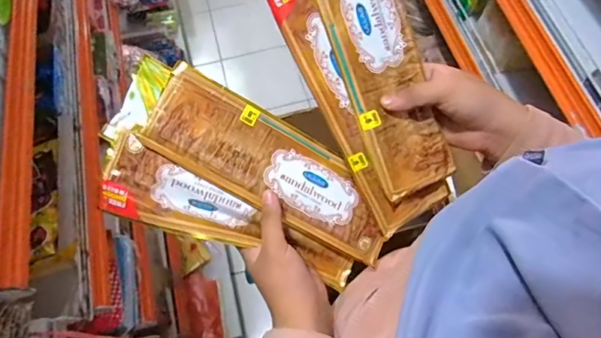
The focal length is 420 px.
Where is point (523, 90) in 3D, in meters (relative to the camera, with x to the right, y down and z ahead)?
(0.427, -0.150, 0.806)

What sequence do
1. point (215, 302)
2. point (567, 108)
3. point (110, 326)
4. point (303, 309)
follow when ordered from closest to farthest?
point (303, 309) → point (567, 108) → point (110, 326) → point (215, 302)

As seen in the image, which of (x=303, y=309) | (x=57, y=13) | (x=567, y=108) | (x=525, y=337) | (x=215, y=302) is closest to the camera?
(x=525, y=337)

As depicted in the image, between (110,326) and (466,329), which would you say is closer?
(466,329)

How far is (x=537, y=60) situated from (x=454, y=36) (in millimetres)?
284

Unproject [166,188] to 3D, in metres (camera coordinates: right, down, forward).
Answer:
(-0.127, 0.019, 0.398)

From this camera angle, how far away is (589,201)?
20.6cm

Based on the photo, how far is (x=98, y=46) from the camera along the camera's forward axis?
39.53 inches

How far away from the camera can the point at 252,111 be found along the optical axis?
1.360 feet

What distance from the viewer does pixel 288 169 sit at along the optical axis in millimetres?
414

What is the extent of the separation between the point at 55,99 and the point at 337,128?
1.689 feet

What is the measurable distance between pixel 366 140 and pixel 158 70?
0.676 ft

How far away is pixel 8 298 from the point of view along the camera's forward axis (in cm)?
44.0

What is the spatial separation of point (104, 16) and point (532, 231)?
1155 mm

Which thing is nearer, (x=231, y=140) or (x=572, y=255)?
(x=572, y=255)

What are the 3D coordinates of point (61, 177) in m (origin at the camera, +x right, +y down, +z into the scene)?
(-0.356, 0.013, 0.625)

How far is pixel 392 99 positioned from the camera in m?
0.38

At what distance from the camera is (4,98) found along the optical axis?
1.696 feet

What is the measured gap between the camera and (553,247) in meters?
0.21

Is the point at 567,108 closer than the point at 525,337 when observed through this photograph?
No

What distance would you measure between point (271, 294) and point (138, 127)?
196mm

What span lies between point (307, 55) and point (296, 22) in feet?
0.10

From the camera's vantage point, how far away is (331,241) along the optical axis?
42.6 cm
